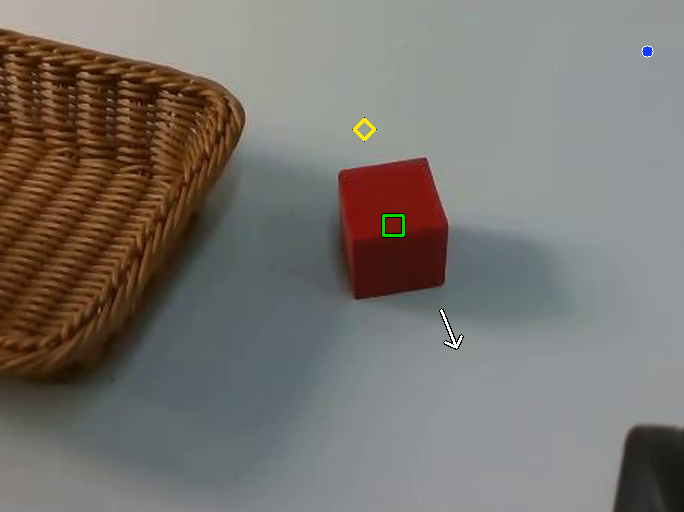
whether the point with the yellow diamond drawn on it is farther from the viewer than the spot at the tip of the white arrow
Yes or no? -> Yes.
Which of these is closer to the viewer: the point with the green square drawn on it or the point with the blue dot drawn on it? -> The point with the green square drawn on it.
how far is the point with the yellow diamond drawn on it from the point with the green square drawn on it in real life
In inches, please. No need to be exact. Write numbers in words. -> Six inches.
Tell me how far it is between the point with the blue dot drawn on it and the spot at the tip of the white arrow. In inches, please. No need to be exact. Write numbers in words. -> Eleven inches.
